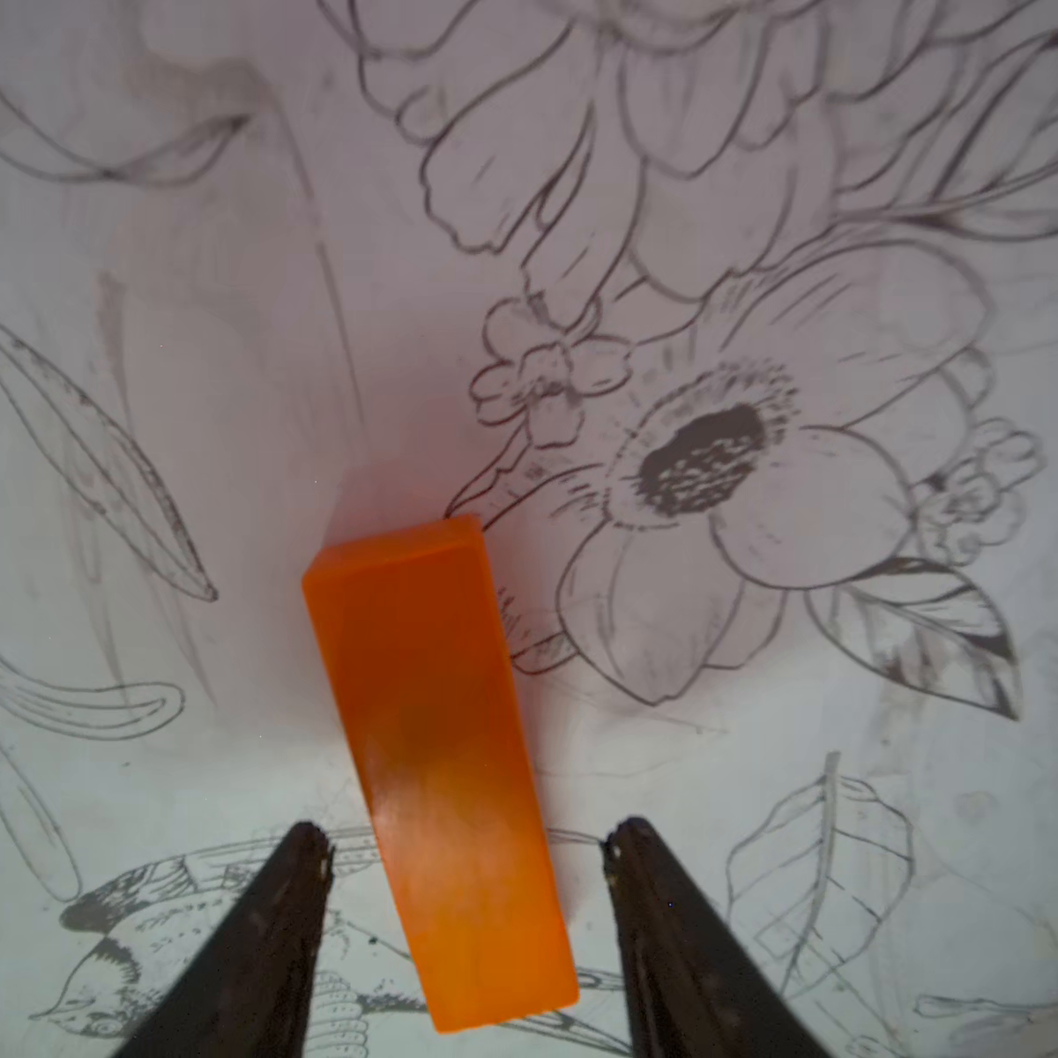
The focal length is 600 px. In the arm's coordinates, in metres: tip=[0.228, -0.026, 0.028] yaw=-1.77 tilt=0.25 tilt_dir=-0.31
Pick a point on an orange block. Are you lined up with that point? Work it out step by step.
Orange block: pixel (435, 761)
Going straight down, the gripper lands at: (473, 820)
Error right in the picture ~ -0.007 m
Error up in the picture ~ 0.011 m
Picture right, in the arm's axes = (cos(yaw), sin(yaw)) = (cos(-1.77), sin(-1.77)) = (-0.198, -0.980)
Picture up, in the arm's axes = (-sin(yaw), cos(yaw)) = (0.980, -0.198)
Move = error right * picture right + error up * picture up = -0.007 * (-0.198, -0.980) + 0.011 * (0.980, -0.198) = (0.012, 0.005) m
Goal = tip + move = (0.228, -0.026) + (0.012, 0.005) = (0.240, -0.021) m
Distance to move = sqrt(0.012**2 + 0.005**2) = 0.013 m
Lined up (within 0.02 m)? 0.013 < 0.02, so yes
